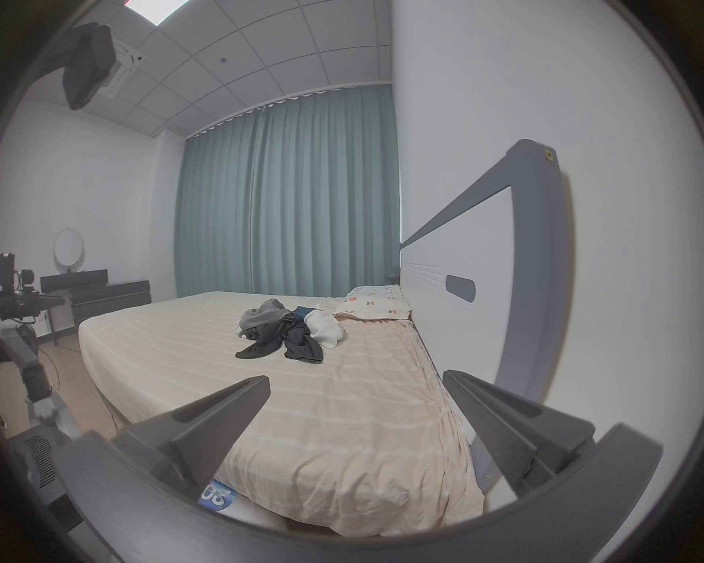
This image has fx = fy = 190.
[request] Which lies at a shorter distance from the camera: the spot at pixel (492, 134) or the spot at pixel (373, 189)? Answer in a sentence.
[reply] Between the spot at pixel (373, 189) and the spot at pixel (492, 134), the nearer to the camera turns out to be the spot at pixel (492, 134).
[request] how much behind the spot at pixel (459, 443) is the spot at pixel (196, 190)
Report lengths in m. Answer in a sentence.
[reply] Subtracting the depth of the spot at pixel (459, 443) from that of the spot at pixel (196, 190) gives 1.92 metres.
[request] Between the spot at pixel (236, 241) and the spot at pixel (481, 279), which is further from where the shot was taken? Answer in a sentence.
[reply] Of the spot at pixel (481, 279) and the spot at pixel (236, 241), the one sitting further away is the spot at pixel (236, 241).
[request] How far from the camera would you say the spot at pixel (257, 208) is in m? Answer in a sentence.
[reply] The depth at the spot at pixel (257, 208) is 2.04 metres.
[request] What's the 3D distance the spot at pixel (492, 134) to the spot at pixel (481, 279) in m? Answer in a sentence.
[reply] The estimated distance from the spot at pixel (481, 279) to the spot at pixel (492, 134) is 0.22 metres.
